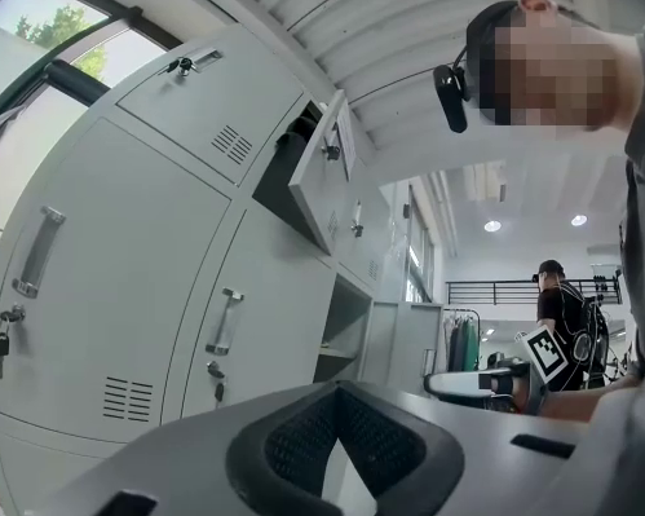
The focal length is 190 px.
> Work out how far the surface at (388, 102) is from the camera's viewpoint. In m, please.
1.309 metres
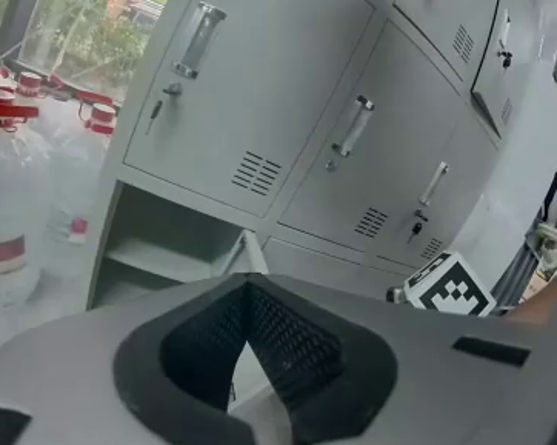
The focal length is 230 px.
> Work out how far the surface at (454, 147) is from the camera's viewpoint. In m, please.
0.484 metres
